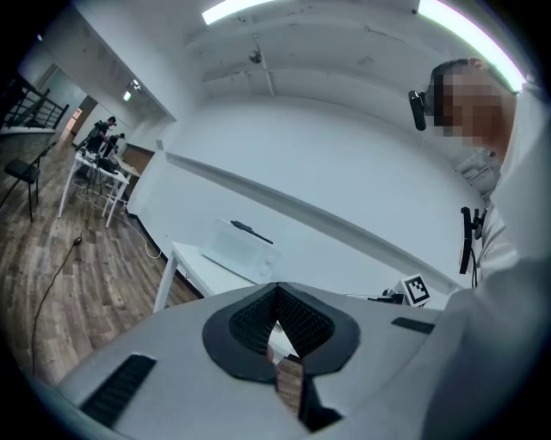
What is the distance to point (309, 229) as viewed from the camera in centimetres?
120.4

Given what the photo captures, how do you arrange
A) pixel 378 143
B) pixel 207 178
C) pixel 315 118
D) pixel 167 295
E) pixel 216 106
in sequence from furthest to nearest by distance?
pixel 216 106, pixel 207 178, pixel 315 118, pixel 378 143, pixel 167 295

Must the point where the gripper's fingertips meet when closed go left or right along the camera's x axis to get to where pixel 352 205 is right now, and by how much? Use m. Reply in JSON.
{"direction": "right", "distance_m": 0.658}

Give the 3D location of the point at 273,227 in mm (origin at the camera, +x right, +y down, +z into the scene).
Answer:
(-29, 74, 1276)

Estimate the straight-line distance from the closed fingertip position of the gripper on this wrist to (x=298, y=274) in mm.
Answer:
1122

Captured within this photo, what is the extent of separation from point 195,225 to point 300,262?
132.4 centimetres

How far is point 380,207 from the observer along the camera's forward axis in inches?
38.74

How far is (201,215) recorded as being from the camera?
1.486m

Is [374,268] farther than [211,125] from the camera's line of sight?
No

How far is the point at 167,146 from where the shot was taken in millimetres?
1870

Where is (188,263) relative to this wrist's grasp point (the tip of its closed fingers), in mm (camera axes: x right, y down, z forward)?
(-437, 160, 436)

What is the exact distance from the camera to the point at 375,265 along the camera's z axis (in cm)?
99.8

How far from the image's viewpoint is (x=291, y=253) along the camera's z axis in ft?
3.869

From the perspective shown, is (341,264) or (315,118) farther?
(315,118)

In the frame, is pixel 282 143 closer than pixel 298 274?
No

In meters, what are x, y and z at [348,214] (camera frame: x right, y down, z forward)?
(0.614, -0.046, 1.028)

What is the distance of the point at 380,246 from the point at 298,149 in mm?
1279

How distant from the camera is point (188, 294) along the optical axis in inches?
47.18

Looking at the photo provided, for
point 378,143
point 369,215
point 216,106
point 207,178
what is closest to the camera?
point 369,215

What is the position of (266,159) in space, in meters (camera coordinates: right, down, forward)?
(-0.106, -0.654, 1.324)

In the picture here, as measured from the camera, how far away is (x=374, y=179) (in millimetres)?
1055

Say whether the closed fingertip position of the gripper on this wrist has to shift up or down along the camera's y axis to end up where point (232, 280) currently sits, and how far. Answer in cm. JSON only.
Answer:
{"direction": "down", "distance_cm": 26.8}

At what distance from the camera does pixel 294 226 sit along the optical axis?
1.239 m

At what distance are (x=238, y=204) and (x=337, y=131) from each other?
141.9 centimetres

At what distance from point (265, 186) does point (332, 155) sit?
0.763m

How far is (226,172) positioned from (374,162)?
1.620 m

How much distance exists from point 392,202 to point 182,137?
3.201 m
